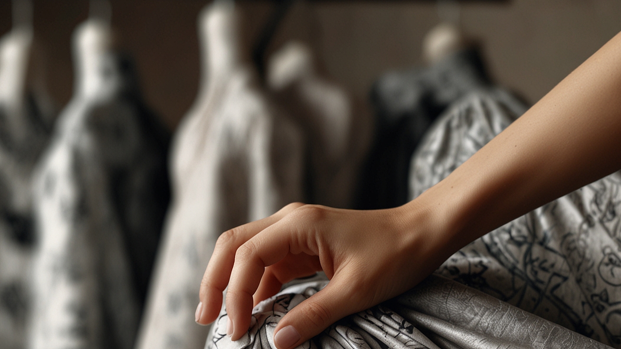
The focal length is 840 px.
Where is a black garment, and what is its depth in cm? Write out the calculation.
Position in the image: (411, 119)
Opposite edges: (356, 205), (462, 50)
Apparent span = sqrt((462 - 356)^2 + (205 - 50)^2) = 188 px
Actual span: about 35.0 cm
Depth = focal length * actual span / apparent span = 840 * 35.0 / 188 = 156.4 cm
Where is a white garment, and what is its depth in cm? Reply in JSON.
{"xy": [204, 205], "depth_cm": 135.9}
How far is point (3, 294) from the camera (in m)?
1.486
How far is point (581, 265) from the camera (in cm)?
90.4
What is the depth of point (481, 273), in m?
0.892
